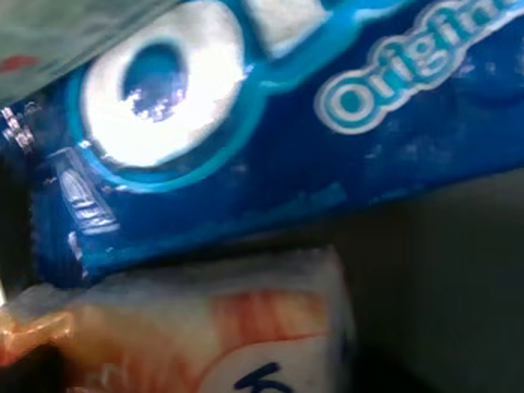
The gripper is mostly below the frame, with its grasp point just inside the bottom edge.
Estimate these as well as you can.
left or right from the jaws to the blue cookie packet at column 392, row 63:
Right.
